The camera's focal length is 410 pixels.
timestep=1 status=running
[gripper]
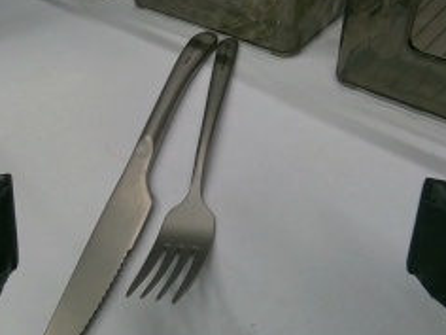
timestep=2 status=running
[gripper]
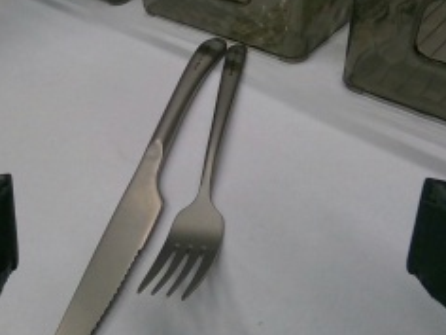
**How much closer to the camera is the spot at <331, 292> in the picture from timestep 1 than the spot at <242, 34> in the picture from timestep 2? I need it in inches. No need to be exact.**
5 inches

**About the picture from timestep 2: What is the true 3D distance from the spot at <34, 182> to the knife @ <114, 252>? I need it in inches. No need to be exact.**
about 3 inches

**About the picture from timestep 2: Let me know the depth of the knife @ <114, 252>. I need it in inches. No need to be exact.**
about 7 inches

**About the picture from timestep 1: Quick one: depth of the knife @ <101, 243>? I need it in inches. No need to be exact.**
about 7 inches

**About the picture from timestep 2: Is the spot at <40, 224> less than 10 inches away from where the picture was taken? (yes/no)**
yes

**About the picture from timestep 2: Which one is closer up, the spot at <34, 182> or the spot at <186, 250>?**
the spot at <186, 250>

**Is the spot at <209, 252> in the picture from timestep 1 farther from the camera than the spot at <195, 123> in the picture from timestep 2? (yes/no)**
no

